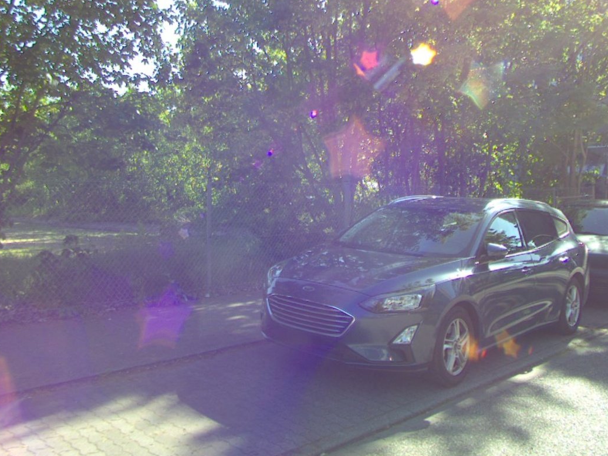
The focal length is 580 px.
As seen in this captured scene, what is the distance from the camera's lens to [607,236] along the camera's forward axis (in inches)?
353

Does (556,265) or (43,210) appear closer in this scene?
(556,265)

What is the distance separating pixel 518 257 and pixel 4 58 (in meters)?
6.47

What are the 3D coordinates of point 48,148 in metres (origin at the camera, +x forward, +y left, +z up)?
(7.14, 3.31, 0.98)

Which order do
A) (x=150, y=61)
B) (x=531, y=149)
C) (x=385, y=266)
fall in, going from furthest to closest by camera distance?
(x=531, y=149) > (x=150, y=61) > (x=385, y=266)

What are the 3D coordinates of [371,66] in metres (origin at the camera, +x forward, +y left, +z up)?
(9.87, -1.10, 2.62)

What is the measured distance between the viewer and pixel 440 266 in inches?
200

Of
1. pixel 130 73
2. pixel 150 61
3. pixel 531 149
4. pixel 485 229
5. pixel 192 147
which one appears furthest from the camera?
pixel 192 147

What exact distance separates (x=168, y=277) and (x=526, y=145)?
44.2ft

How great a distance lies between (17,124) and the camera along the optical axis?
7.32 metres

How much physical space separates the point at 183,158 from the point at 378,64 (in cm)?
2184

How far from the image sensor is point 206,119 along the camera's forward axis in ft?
34.2

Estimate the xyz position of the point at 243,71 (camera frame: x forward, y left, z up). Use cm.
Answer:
(1071, 114, 283)

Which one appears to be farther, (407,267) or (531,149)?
(531,149)

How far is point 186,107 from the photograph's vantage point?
1027cm

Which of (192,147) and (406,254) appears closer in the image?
(406,254)

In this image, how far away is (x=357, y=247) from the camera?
223 inches

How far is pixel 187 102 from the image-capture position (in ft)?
38.0

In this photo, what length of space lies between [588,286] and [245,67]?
20.6ft

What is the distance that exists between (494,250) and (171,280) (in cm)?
378

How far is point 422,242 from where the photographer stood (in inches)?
219

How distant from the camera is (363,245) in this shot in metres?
5.95

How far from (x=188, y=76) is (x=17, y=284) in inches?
168
